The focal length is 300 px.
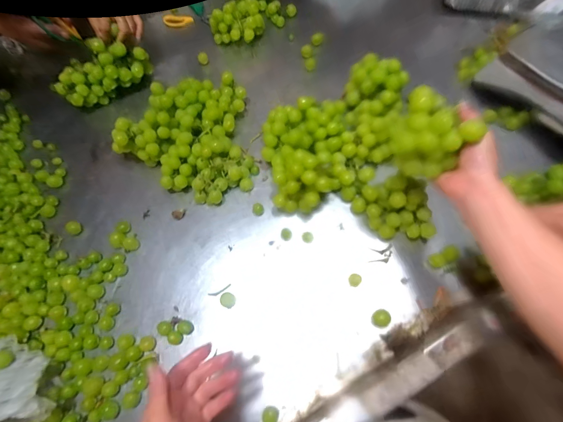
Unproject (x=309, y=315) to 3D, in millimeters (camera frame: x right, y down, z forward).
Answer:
(48, 178, 508)

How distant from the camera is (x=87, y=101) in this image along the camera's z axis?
0.679m

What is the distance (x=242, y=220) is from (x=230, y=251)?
0.208ft

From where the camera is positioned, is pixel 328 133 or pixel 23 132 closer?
pixel 328 133

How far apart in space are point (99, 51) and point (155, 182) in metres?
0.307

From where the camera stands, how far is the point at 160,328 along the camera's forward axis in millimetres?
507

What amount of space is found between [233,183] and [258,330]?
0.905 feet

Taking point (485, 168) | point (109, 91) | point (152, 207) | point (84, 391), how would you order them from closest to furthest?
1. point (485, 168)
2. point (84, 391)
3. point (152, 207)
4. point (109, 91)

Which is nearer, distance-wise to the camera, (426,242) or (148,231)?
(426,242)

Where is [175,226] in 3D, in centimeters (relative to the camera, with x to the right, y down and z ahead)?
(-20.4, 2.9, 57.7)

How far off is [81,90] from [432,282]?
81.0cm

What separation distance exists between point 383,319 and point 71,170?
0.683 metres

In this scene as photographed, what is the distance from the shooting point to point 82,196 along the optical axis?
2.009 ft

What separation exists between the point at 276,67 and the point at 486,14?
1.740 feet

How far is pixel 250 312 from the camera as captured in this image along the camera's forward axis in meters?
0.515

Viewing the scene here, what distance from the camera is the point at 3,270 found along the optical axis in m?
0.552

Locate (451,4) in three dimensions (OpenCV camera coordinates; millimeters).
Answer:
(420, -511, 739)

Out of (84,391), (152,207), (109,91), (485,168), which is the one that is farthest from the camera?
(109,91)

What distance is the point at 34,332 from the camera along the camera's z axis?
0.517 meters

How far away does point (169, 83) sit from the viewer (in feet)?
2.349

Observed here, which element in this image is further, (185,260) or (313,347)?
(185,260)

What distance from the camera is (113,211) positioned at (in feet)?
1.932

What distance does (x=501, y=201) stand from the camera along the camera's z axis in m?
0.321
